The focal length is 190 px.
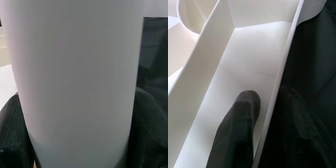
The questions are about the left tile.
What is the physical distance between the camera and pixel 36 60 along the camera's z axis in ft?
0.16

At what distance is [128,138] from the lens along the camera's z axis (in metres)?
0.07

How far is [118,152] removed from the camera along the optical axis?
6.4 centimetres

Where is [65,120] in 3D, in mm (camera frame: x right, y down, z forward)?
(-5, 10, 55)

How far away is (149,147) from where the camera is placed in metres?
0.06

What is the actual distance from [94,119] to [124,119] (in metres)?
0.01

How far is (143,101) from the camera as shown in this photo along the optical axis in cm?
7.1

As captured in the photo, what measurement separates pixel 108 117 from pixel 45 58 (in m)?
0.02

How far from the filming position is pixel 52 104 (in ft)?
0.17

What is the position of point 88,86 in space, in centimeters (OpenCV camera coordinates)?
(0.1, 0.1, 5.2)

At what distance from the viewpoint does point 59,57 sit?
0.05 m

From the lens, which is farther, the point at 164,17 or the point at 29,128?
the point at 164,17

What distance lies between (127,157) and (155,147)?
0.046 feet

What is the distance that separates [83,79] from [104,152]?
25 millimetres

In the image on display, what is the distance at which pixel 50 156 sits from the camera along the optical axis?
0.06 metres

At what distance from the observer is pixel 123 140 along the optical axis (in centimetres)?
6.4

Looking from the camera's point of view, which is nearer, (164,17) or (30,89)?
(30,89)

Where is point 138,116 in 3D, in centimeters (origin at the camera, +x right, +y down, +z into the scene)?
(1.7, 1.0, 6.5)
